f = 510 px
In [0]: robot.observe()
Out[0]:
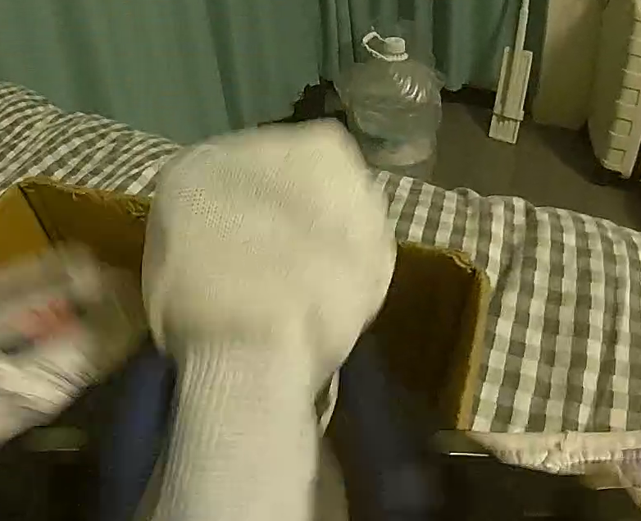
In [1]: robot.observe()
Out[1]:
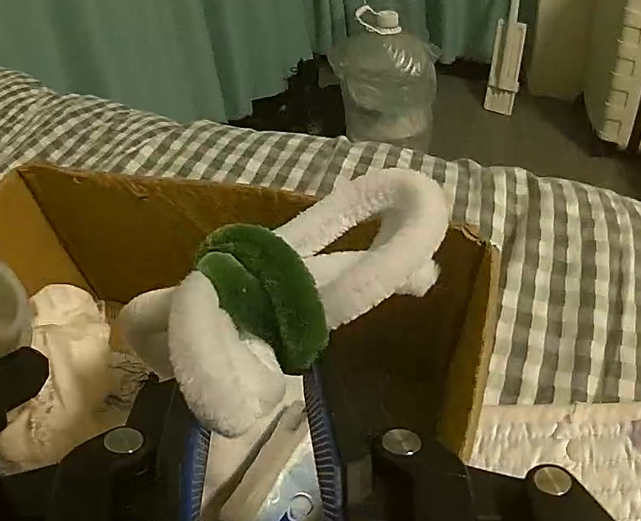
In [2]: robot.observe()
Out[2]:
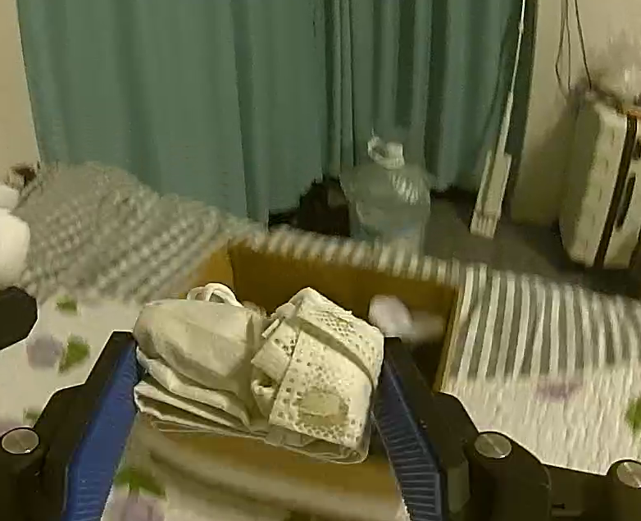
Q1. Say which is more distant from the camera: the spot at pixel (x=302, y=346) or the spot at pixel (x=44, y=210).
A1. spot at pixel (x=44, y=210)

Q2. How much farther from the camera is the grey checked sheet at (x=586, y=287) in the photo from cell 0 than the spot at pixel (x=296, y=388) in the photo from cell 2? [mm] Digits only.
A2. 176

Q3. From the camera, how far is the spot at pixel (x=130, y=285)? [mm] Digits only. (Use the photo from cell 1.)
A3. 256

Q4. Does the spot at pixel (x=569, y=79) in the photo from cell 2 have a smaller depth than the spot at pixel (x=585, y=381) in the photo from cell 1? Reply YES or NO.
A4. NO

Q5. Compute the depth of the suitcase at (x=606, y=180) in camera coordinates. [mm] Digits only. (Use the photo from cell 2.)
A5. 1553

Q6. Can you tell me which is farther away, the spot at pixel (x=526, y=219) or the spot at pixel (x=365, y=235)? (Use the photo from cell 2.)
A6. spot at pixel (x=526, y=219)

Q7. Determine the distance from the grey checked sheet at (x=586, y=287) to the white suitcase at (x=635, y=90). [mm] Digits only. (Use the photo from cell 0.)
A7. 1341

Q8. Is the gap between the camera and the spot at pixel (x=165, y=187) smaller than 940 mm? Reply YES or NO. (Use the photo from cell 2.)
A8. NO

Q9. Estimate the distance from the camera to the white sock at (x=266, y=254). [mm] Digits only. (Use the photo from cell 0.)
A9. 109

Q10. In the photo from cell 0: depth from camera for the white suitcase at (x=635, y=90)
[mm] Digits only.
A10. 1238

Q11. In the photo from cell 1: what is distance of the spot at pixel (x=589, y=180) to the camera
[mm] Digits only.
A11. 1410

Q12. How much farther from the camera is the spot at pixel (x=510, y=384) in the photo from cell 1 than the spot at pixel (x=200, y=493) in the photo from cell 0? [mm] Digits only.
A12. 160

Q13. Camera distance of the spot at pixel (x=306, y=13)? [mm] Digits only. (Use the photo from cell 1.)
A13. 1848

